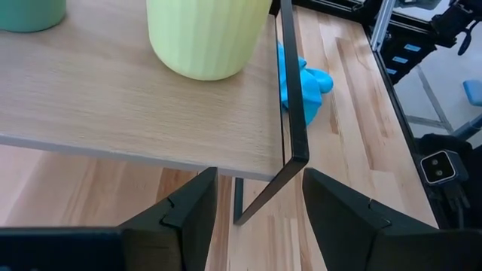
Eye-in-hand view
remaining stroke from the jaw tips to the green cup at column 27, row 15: 9.5 cm
the green cup at column 27, row 15 left or right of hand: Left
